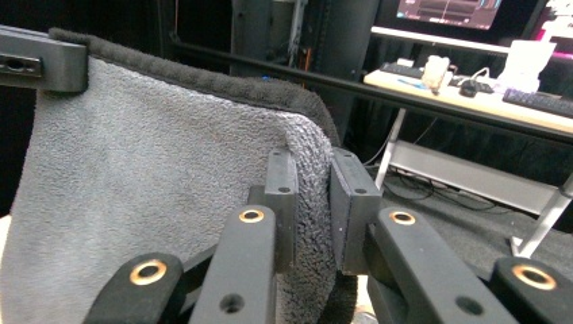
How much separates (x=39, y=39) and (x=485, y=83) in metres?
1.431

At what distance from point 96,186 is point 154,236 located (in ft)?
0.172

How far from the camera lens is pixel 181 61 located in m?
1.365

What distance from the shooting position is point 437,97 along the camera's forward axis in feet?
3.122

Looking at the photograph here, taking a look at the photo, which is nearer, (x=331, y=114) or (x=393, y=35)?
(x=393, y=35)

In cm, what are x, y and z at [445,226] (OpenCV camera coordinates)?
(84.5, 34.2, 155.1)

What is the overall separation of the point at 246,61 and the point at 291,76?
0.686 feet

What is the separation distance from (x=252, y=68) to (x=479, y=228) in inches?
56.79

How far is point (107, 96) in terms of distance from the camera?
0.499ft

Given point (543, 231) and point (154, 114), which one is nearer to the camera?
point (154, 114)

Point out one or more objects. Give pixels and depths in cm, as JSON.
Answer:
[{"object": "nap", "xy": [162, 203], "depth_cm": 12.7}]

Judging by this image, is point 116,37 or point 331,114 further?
point 331,114

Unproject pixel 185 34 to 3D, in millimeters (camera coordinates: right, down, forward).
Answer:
(-443, -564, 1294)

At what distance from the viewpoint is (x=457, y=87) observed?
1.127 metres

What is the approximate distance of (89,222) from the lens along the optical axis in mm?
154

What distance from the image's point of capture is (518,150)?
156.5cm

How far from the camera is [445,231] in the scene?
1514mm

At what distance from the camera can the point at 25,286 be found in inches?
6.65
